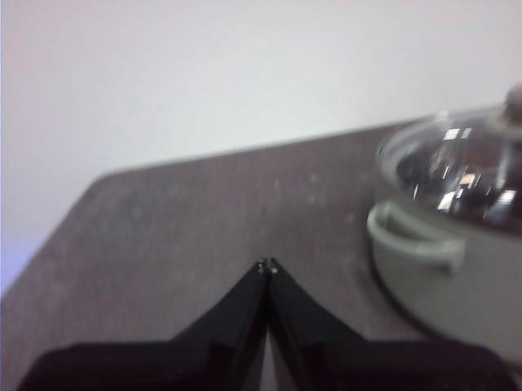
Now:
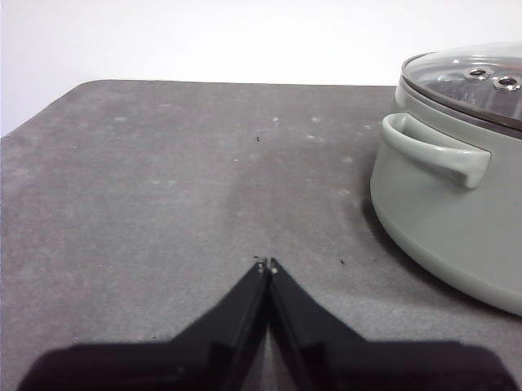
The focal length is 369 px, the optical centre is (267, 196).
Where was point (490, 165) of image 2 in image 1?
[467, 251]
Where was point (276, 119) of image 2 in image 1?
[277, 184]
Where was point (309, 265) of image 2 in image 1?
hidden
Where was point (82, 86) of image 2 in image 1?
[96, 183]
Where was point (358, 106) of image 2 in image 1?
[351, 156]
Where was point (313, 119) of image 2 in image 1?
[312, 178]
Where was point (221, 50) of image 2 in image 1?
[216, 124]
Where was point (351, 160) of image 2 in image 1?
[353, 219]
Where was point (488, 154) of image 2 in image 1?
[462, 242]
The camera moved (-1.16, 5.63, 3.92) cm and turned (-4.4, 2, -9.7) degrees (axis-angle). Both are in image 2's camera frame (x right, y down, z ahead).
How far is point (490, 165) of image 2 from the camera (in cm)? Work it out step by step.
Same point in image 1: (467, 251)
Lens distortion: small
Without the rotation = (467, 251) rotated by (4.4, -2, 9.7) degrees = (439, 253)
Shift in y = 253 − 165 = 88 px
Pixels from centre = 253 − 196 = 57 px
Depth = (focal length × move down − pixels from centre × move ahead) ÷ shift = (369 × 5.63 − 57 × 3.92) ÷ 88 = (2077.47 − 223.44) ÷ 88 = 1854.03 ÷ 88 = 21.1 cm
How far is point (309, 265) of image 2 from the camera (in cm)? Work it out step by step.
Same point in image 1: hidden, so can't triangulate
Estimated depth ≈ 30.4 cm
